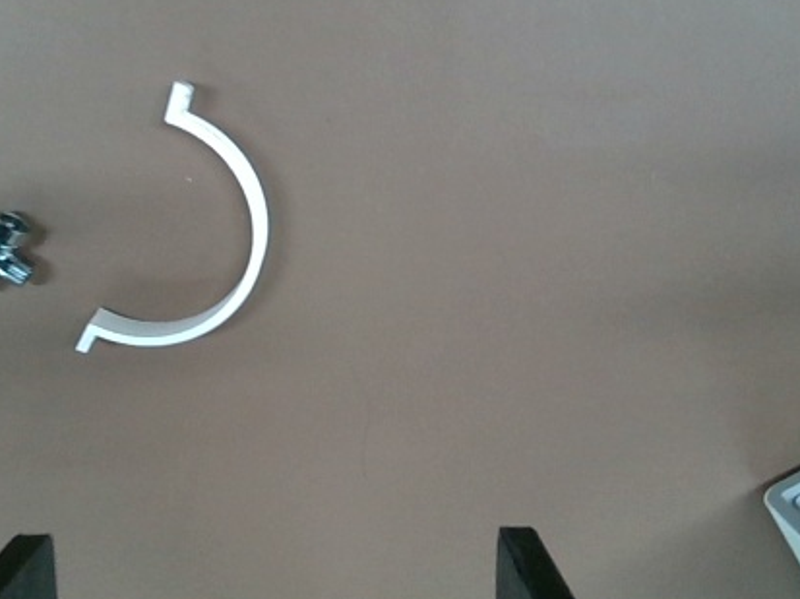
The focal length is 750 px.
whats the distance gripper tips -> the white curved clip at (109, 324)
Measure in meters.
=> About 0.380 m straight-line.
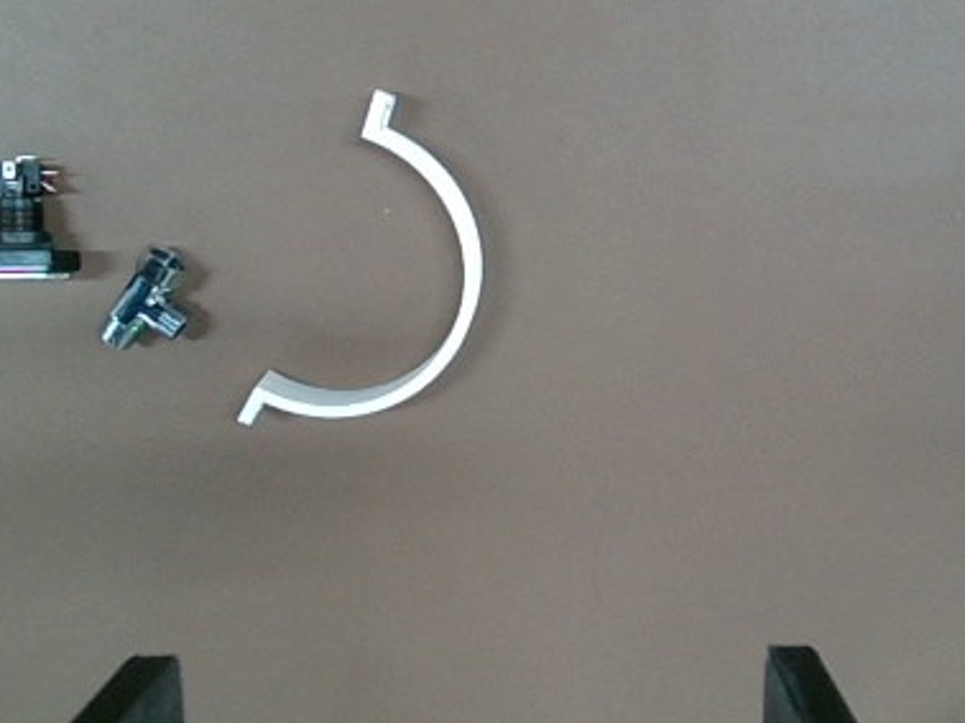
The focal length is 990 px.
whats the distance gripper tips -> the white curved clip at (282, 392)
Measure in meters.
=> About 0.401 m straight-line.
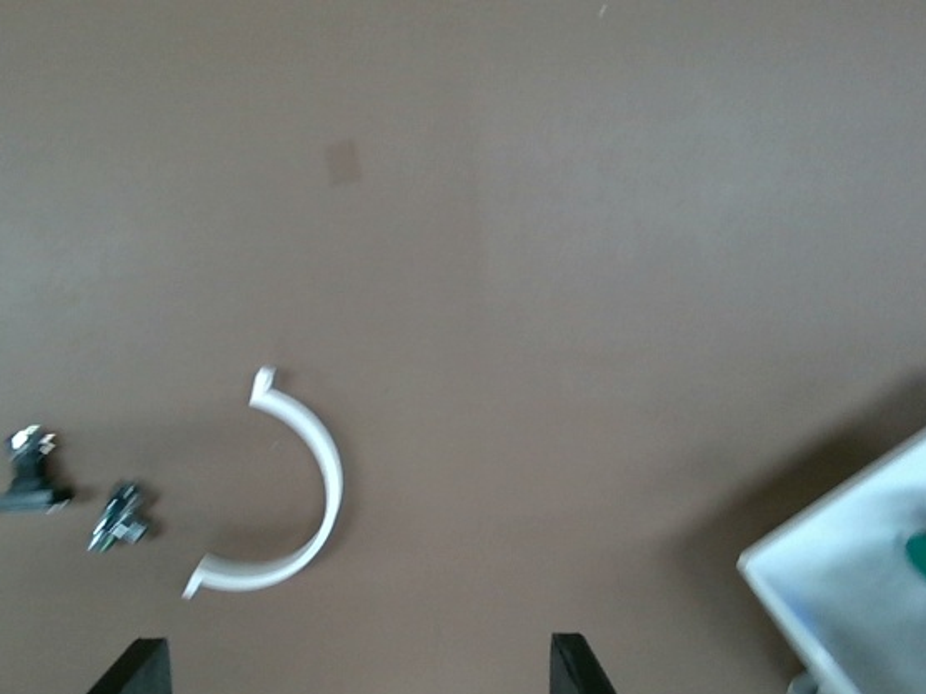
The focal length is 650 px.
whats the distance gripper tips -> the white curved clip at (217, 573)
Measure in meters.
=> About 0.397 m straight-line.
